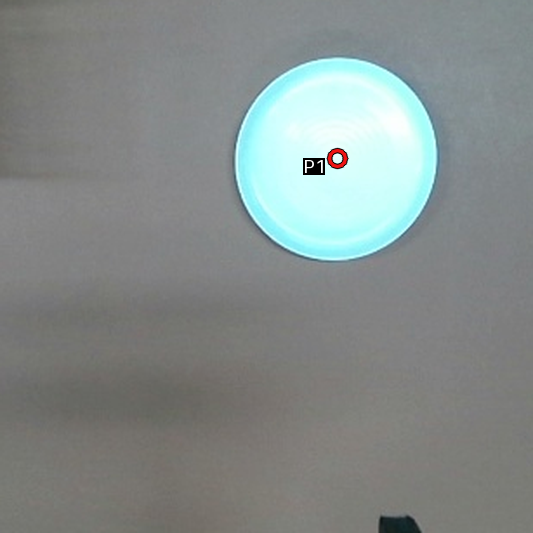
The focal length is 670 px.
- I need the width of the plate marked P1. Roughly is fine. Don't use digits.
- nineteen centimetres
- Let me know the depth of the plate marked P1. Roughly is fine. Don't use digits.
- sixty-three centimetres
